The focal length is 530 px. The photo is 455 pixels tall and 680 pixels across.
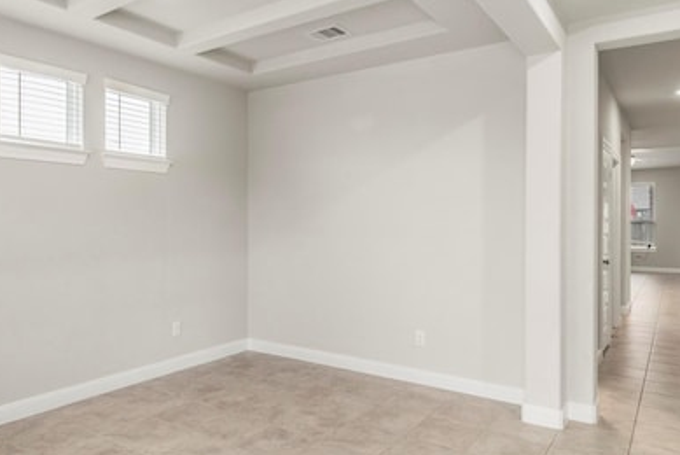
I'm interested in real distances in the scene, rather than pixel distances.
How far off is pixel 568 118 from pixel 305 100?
92.5 inches

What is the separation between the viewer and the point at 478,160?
4.23 meters

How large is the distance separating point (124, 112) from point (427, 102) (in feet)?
8.19

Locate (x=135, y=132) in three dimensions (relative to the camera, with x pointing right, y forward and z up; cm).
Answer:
(-173, 433, 81)

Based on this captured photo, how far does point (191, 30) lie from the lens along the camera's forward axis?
13.0 ft

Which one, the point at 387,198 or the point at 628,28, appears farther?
the point at 387,198

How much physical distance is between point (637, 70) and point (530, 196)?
2596mm

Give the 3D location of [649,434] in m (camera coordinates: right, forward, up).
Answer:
(1.93, 3.60, -1.30)

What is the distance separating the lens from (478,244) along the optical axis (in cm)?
423

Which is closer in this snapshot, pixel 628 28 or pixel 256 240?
pixel 628 28

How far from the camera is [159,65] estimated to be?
4.44 metres

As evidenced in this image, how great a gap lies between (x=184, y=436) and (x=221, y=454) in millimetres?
365

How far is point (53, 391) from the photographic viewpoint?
12.1 feet

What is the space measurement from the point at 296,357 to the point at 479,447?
7.39 ft

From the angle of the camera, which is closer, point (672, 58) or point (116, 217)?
point (116, 217)

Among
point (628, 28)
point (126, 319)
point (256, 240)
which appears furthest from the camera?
point (256, 240)

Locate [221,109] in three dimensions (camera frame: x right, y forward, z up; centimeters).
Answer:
(-118, 513, 117)

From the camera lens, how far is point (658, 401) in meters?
4.26

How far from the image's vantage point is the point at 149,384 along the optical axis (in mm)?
4289

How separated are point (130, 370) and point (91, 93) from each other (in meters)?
2.23

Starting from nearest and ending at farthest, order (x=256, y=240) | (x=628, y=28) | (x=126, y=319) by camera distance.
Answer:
(x=628, y=28)
(x=126, y=319)
(x=256, y=240)

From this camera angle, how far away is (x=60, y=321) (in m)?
3.73

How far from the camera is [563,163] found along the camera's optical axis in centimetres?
370
